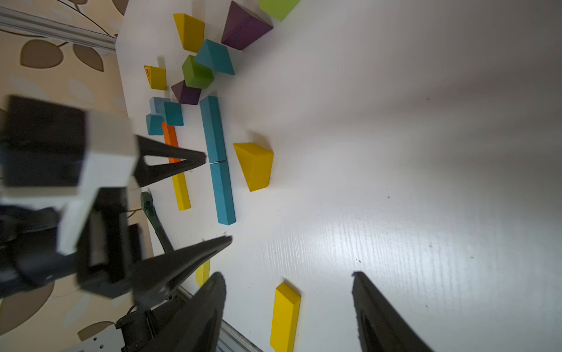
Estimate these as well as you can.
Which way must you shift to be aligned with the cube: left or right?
left
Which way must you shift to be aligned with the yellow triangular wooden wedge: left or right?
left
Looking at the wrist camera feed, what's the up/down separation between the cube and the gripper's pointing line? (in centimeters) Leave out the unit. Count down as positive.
-8.1
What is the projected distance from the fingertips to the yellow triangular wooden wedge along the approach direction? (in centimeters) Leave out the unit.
13.6
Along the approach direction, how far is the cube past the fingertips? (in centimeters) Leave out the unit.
24.0
